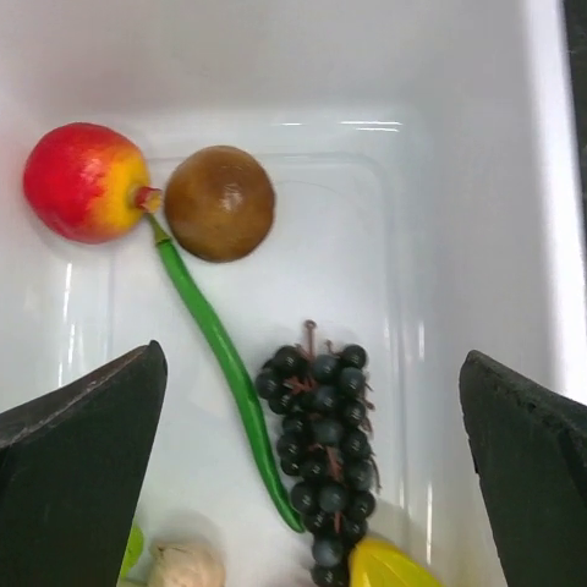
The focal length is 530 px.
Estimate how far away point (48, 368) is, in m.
0.344
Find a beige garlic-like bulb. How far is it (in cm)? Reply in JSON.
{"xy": [187, 563], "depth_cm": 30.5}
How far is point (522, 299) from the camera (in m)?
0.232
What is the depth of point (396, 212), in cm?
36.0
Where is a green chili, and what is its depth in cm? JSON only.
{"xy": [248, 406], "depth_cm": 33.6}
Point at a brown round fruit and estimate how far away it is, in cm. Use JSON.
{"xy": [220, 196], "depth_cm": 33.3}
